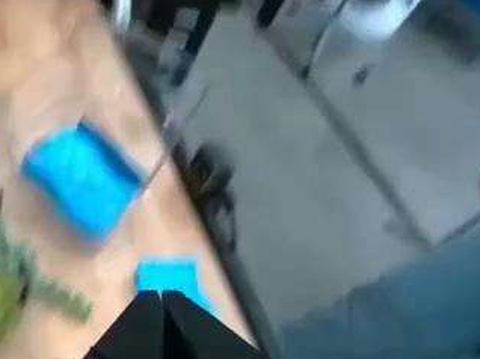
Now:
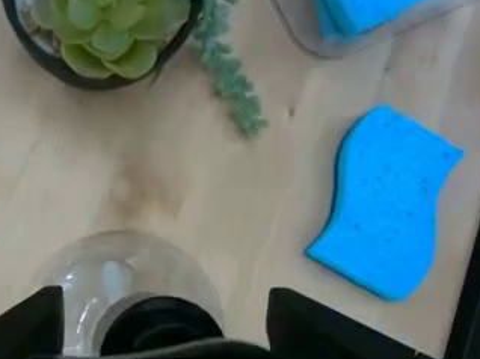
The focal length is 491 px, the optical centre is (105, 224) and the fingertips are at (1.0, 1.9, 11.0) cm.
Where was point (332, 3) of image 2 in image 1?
[83, 224]
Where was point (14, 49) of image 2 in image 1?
out of view
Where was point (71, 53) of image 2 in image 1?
out of view
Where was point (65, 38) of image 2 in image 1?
out of view
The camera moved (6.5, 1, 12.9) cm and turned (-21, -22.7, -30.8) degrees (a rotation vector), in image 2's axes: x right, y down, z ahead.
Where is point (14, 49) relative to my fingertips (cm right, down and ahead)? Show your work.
Same point in image 1: out of view, so can't triangulate
Depth by eye ≈ 29.0 cm
Right of the camera = (x − centre x) × depth ÷ focal length = (14 − 105) × 29.0 ÷ 491 = -5.4 cm
Down from the camera = (y − centre y) × depth ÷ focal length = (49 − 224) × 29.0 ÷ 491 = -10.3 cm
Offset = (right, down, depth) − fingertips = (-5.4, -10.3, 29.0) − (1.0, 1.9, 11.0) = (-6.4, -12.2, 18.0) cm
If I closed now, would that point be between the fingertips? no
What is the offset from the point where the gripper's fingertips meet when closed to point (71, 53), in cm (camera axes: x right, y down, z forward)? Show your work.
Same point in image 1: out of view, so can't triangulate
Depth by eye ≈ 23.3 cm
Right of the camera = (x − centre x) × depth ÷ focal length = (71 − 105) × 23.3 ÷ 491 = -1.6 cm
Down from the camera = (y − centre y) × depth ÷ focal length = (53 − 224) × 23.3 ÷ 491 = -8.1 cm
Offset = (right, down, depth) − fingertips = (-1.6, -8.1, 23.3) − (1.0, 1.9, 11.0) = (-2.6, -10.0, 12.3) cm
If I closed now, would that point be between the fingertips? no
